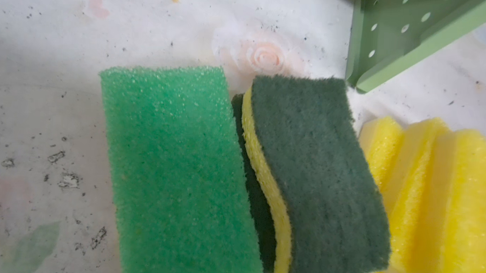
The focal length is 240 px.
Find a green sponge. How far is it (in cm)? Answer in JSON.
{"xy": [189, 239], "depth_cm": 11.3}
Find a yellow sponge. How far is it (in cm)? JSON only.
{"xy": [479, 233], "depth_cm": 13.3}
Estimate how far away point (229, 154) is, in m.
0.127
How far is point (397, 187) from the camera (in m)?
0.165
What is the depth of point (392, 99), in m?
0.234
